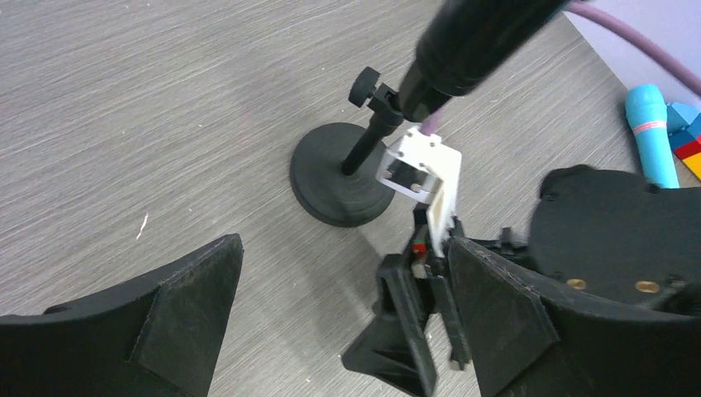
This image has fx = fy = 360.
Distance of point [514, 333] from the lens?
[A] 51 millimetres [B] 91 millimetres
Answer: [B] 91 millimetres
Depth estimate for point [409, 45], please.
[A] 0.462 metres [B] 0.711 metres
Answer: [A] 0.462 metres
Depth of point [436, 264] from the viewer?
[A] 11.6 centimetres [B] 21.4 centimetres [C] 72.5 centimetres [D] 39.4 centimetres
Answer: [B] 21.4 centimetres
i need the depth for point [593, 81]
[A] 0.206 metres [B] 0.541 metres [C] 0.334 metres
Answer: [B] 0.541 metres
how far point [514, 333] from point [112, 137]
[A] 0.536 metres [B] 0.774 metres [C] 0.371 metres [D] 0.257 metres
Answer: [C] 0.371 metres
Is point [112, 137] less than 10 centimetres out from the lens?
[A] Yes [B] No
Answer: [B] No
